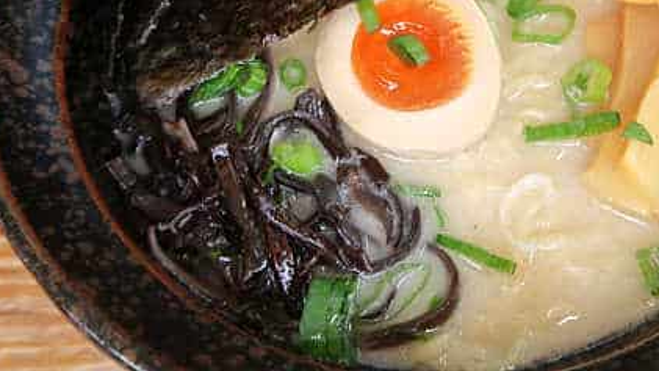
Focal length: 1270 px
Query: Report the depth value at the soft boiled egg half near [404, 83]. (in centimeters)
Result: Around 31.8 centimeters
Query: What distance separates the sliced green onion near [573, 127] from the camera (centimeters)?
Result: Around 30.3 centimeters
Query: Quick one: depth of the point at [384, 176] (centimeters)?
Result: Around 30.2 centimeters
Query: Along the viewing direction, how far away is the point at [553, 18] (centimeters)?
Result: Around 33.3 centimeters
